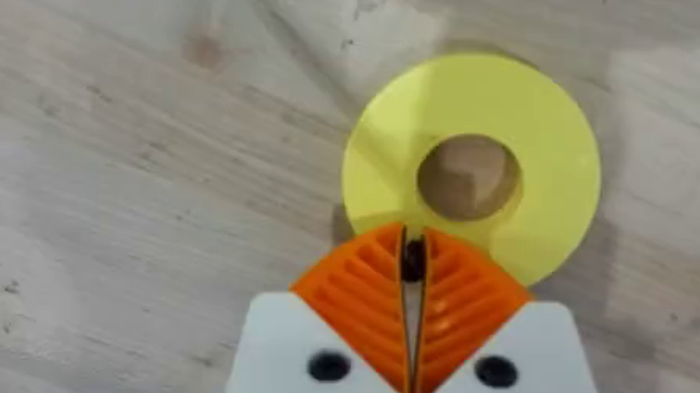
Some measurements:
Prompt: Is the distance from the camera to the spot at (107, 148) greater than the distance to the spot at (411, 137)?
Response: yes

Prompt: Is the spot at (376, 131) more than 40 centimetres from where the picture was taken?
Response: no

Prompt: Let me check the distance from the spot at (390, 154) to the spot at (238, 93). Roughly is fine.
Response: 6 centimetres

